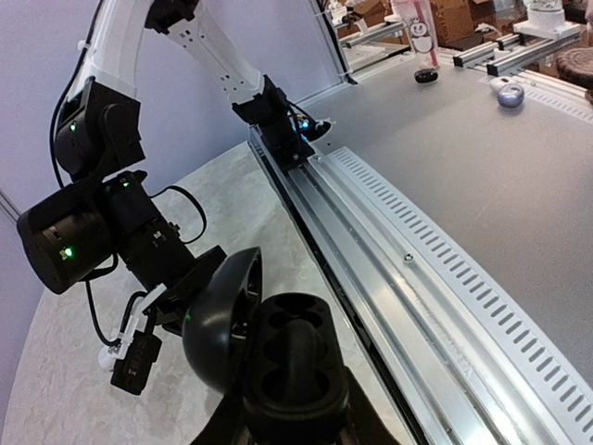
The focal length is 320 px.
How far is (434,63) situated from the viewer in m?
0.639

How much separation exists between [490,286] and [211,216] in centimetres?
45.4

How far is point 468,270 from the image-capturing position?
27.5cm

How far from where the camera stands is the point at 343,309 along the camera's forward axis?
31.0 centimetres

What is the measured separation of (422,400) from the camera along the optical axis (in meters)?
0.211

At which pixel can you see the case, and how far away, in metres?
(296,357), 0.067 metres

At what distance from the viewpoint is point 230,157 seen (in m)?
0.718

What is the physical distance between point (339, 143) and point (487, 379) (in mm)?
454

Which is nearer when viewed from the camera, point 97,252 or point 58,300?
point 97,252

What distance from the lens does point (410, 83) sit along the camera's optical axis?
634mm

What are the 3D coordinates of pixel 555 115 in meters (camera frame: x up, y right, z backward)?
(0.165, 0.421, -0.369)

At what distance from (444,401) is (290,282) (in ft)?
0.710

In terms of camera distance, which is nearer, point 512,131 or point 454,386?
point 454,386

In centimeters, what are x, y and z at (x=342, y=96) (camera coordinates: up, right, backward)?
(29.3, 11.8, -72.1)

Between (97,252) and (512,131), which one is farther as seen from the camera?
(512,131)

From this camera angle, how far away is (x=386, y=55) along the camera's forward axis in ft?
2.820

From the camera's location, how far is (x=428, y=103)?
541 millimetres
